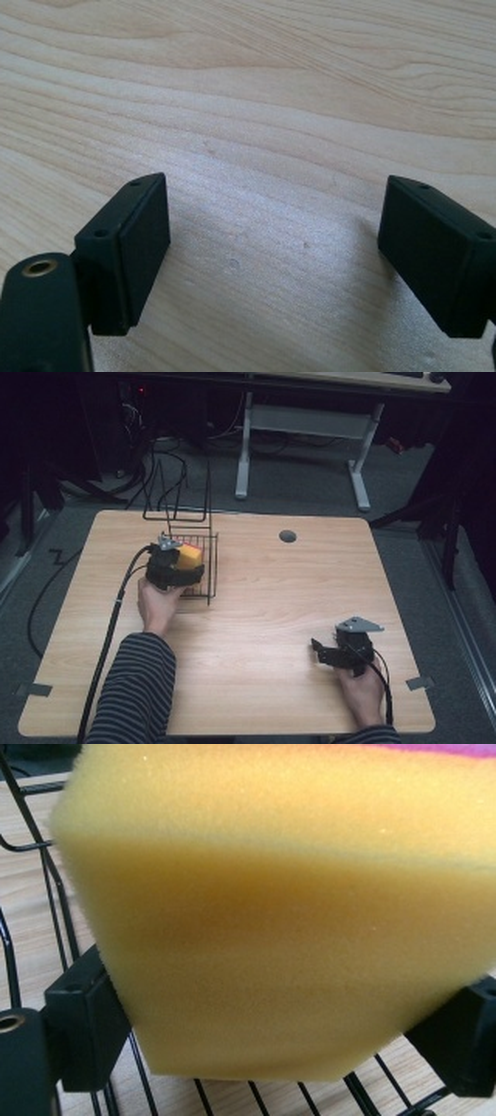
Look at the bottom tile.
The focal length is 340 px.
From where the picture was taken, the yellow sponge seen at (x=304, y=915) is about 2 in away.
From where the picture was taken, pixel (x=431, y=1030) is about 3 in away.
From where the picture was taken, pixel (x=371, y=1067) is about 7 in away.
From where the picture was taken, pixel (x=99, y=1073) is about 3 in away.
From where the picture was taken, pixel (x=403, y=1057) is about 7 in away.
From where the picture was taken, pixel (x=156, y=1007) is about 3 in away.
